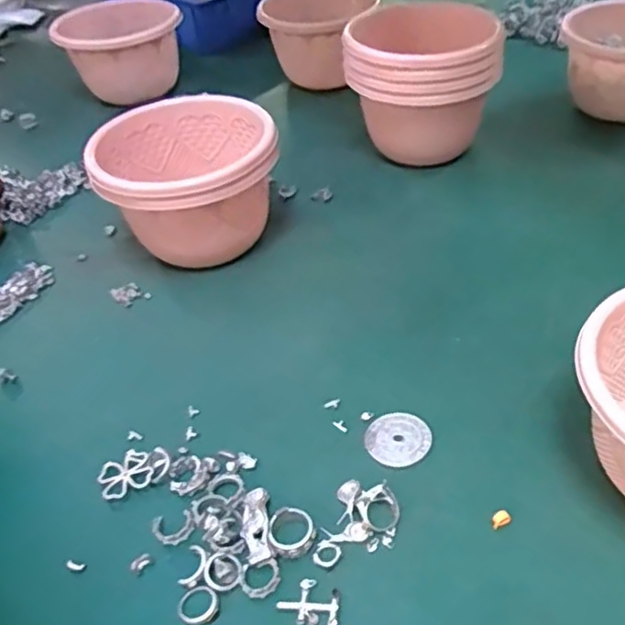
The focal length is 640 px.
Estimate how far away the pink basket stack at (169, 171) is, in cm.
55.7
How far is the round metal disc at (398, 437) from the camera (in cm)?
42.6
